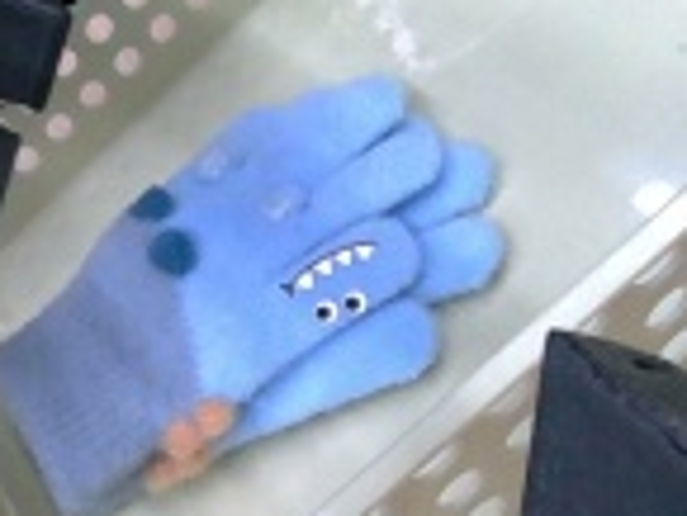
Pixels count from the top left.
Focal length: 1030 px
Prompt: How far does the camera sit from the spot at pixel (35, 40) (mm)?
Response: 205 millimetres.

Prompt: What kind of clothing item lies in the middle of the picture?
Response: Knitted gloves

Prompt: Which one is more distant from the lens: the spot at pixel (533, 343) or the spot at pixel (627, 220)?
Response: The spot at pixel (627, 220).

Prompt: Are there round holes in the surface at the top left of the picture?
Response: Yes, there are.

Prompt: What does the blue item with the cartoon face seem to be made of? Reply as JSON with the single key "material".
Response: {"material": "knitted fabric"}

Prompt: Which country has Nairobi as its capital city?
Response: Nairobi is the capital city of Kenya.

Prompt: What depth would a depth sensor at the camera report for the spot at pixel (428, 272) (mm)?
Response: 257 millimetres.

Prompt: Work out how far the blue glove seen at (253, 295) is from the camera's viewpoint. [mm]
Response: 252 millimetres.

